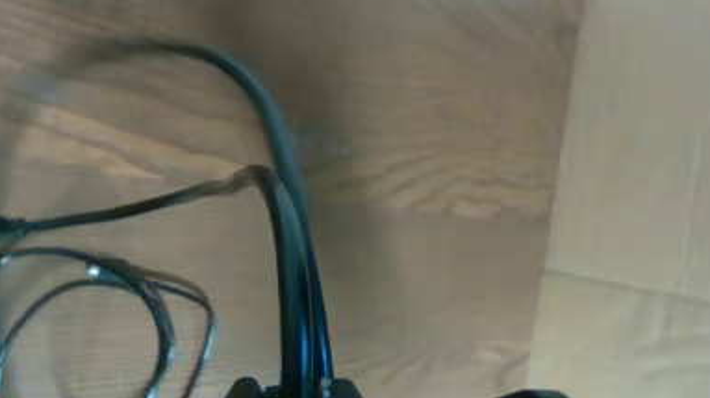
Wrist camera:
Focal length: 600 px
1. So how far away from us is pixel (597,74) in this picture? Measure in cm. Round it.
87 cm.
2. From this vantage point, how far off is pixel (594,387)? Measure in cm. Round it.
84 cm.
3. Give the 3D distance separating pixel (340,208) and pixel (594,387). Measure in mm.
518 mm.
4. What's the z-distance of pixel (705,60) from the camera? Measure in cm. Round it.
79 cm.
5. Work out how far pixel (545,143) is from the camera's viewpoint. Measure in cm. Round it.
84 cm.
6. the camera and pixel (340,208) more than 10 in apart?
Yes.
